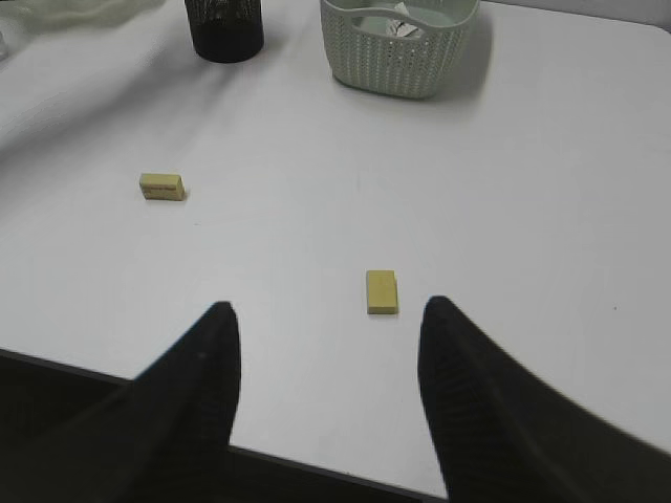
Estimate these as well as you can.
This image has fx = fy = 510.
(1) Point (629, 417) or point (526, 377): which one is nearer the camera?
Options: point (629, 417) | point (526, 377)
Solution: point (526, 377)
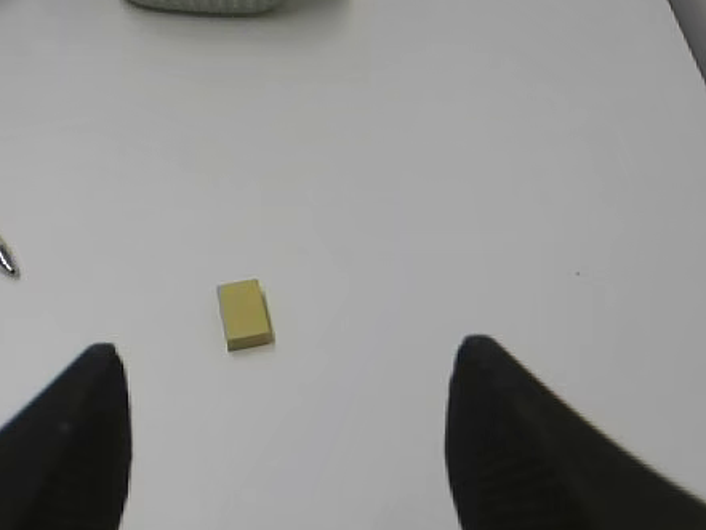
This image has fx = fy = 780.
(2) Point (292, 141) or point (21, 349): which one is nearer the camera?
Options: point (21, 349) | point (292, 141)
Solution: point (21, 349)
